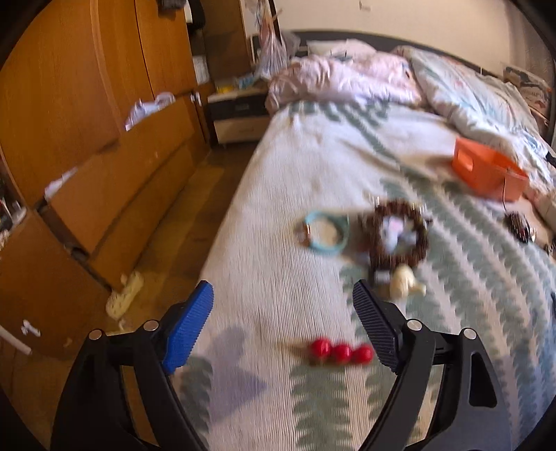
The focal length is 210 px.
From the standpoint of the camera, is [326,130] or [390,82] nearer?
[326,130]

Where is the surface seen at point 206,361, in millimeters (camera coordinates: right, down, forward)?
(-72, 134, 173)

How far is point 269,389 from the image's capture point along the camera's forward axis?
5.60 inches

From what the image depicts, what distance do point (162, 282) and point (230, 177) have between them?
2.415 feet

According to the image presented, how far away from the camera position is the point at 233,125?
1.384 metres

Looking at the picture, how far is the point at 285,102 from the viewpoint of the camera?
0.836 m

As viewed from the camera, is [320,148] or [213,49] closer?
[320,148]

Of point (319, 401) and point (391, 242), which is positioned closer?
point (319, 401)

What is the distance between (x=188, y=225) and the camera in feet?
3.156

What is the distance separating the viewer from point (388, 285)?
20.4 cm

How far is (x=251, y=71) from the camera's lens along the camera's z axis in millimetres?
1319

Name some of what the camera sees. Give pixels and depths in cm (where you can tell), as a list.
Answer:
- brown bead ring (398,239)
- teal bangle (325,235)
- cream charm (404,285): 17.3 cm
- red beads (341,352): 14.2 cm
- bed (285,166): 40.1 cm

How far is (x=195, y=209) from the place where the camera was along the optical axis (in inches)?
41.17

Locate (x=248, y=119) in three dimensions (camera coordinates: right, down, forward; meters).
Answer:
(-0.207, -0.729, 1.336)

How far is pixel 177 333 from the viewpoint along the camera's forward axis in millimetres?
69

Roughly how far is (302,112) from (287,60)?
0.670 meters

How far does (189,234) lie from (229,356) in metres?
0.837

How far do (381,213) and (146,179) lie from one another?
32.65 inches
